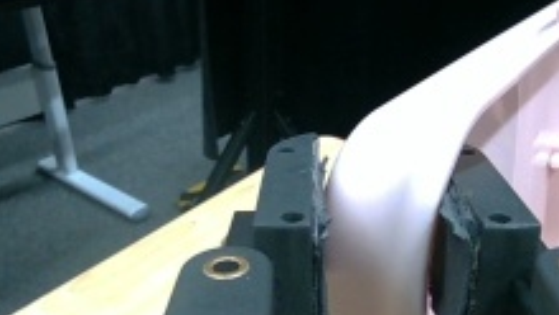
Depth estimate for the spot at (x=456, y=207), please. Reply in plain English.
0.09 m from the camera.
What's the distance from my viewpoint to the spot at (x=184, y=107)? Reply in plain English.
2.39 m from the camera.
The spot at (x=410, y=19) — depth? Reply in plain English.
The spot at (x=410, y=19) sits about 1.19 m away.
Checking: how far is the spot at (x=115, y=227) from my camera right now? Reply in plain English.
It's 1.66 m away.
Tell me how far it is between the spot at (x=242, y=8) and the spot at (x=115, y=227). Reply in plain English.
approx 0.73 m
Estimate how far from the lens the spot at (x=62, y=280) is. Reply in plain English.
Its depth is about 1.46 m.
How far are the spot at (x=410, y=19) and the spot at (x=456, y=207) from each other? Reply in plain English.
Roughly 1.17 m.
